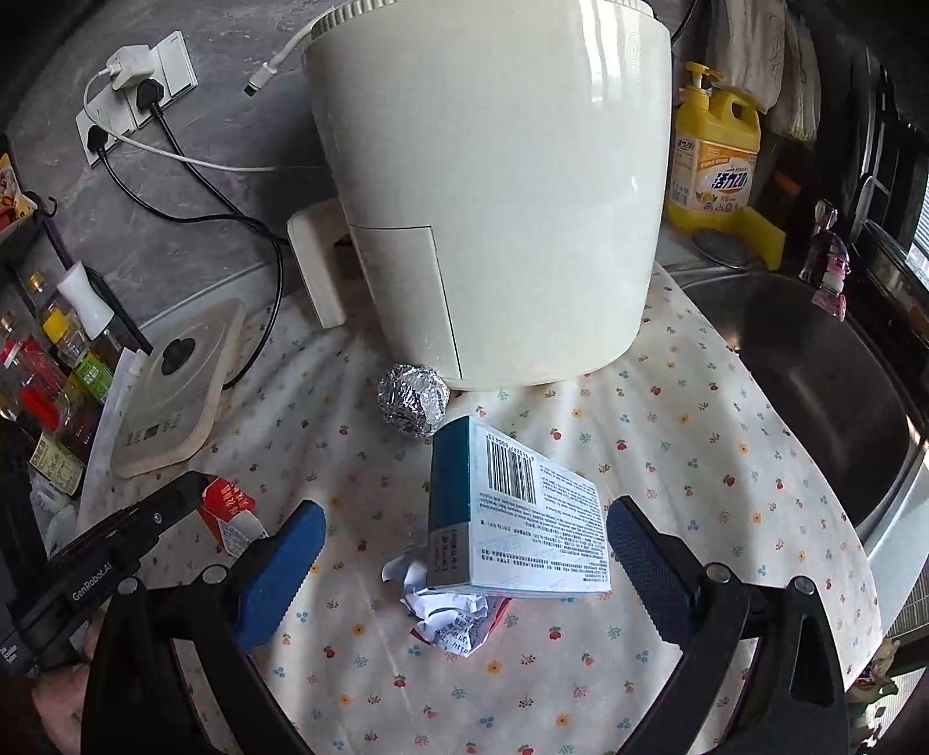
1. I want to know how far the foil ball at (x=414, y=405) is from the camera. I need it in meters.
Somewhere near 0.215 m.
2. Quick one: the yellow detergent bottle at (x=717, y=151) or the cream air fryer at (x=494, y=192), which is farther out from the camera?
The yellow detergent bottle is farther.
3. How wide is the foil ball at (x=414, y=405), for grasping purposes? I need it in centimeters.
About 4.9 cm across.
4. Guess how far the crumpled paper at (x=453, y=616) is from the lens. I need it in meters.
It's 0.145 m away.
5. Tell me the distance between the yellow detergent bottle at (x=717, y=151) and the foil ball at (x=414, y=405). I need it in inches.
That's roughly 18.3 in.
